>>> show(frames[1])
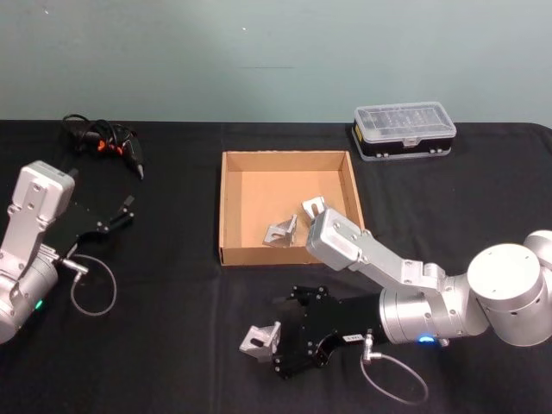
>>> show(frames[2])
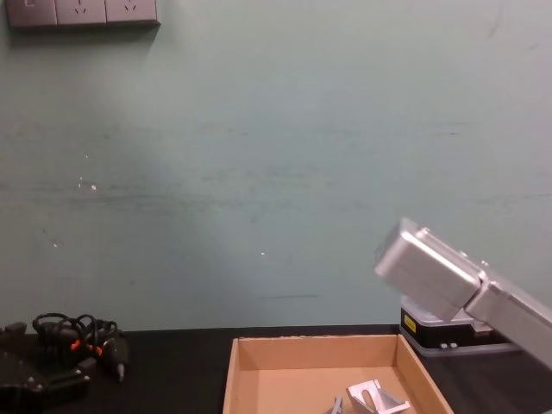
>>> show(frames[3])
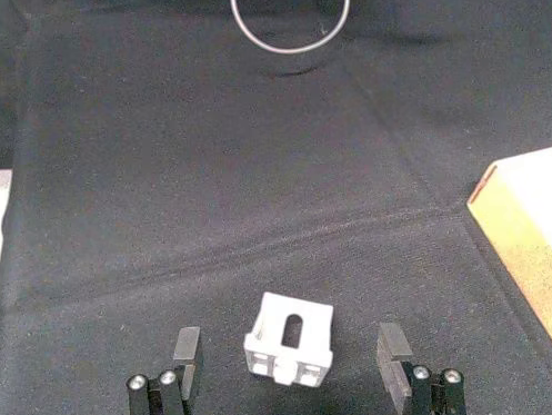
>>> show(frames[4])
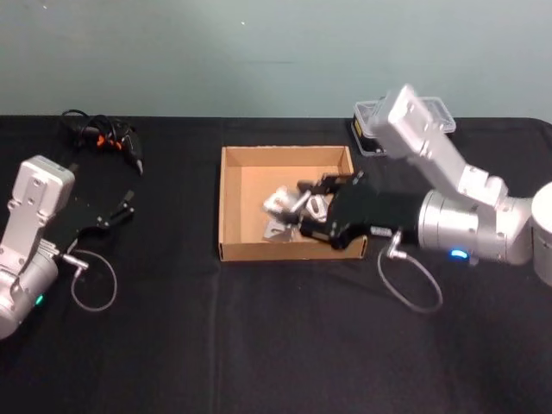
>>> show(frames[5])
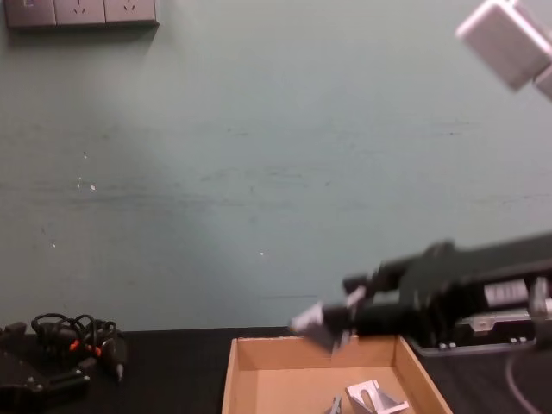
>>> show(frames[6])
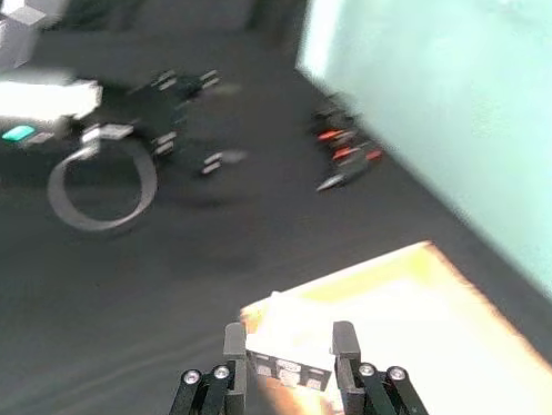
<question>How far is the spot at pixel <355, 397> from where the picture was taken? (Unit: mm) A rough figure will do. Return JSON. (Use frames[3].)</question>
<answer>{"estimate_mm": 206}</answer>
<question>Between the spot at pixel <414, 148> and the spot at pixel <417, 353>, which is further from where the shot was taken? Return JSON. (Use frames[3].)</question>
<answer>{"estimate": "spot at pixel <414, 148>"}</answer>
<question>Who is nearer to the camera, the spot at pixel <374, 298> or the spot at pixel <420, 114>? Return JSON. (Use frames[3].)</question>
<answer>{"estimate": "spot at pixel <374, 298>"}</answer>
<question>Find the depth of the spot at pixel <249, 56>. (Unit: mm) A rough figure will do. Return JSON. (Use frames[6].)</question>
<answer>{"estimate_mm": 761}</answer>
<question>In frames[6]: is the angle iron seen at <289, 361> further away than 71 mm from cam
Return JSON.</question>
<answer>{"estimate": true}</answer>
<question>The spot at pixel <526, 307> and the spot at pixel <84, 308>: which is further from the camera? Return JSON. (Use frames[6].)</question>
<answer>{"estimate": "spot at pixel <526, 307>"}</answer>
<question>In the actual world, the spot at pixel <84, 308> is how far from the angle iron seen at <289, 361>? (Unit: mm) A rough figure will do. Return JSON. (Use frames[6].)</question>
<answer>{"estimate_mm": 258}</answer>
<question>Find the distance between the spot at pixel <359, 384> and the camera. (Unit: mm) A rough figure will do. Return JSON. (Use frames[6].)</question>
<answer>{"estimate_mm": 143}</answer>
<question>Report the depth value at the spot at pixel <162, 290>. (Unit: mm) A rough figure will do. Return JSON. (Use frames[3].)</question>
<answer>{"estimate_mm": 230}</answer>
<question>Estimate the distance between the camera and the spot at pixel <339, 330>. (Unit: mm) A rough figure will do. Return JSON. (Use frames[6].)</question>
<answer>{"estimate_mm": 156}</answer>
